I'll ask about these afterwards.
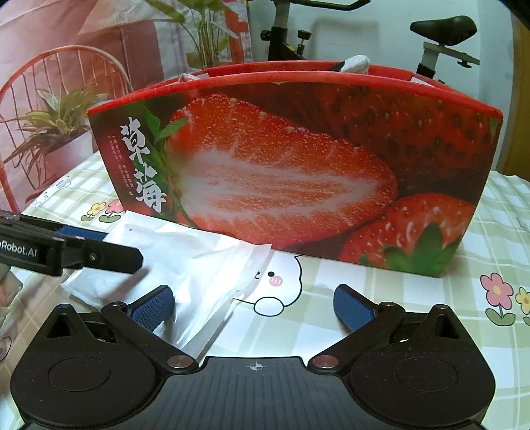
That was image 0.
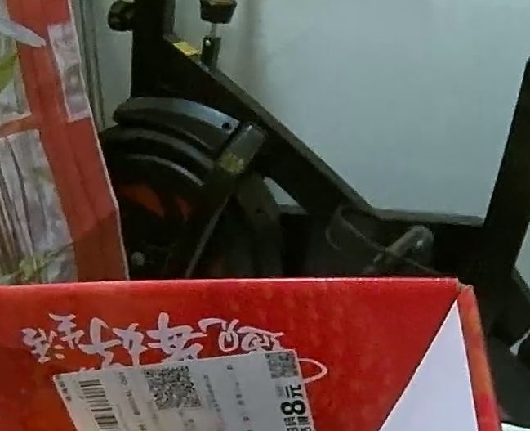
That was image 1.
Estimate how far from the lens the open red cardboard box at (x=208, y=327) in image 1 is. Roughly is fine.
268mm
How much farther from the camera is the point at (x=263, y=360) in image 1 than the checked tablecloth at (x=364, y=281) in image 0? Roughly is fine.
108mm
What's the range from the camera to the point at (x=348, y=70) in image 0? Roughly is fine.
164mm
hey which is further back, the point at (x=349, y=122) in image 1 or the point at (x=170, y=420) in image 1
The point at (x=349, y=122) in image 1
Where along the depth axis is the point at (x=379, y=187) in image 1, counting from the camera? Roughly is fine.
1155mm
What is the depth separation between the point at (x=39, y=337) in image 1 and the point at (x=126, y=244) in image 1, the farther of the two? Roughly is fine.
806mm
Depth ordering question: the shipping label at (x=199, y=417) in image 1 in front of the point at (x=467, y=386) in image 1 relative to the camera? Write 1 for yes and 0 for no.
0
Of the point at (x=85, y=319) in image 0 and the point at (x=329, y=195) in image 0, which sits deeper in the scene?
The point at (x=329, y=195) in image 0
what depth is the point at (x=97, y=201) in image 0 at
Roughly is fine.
301mm
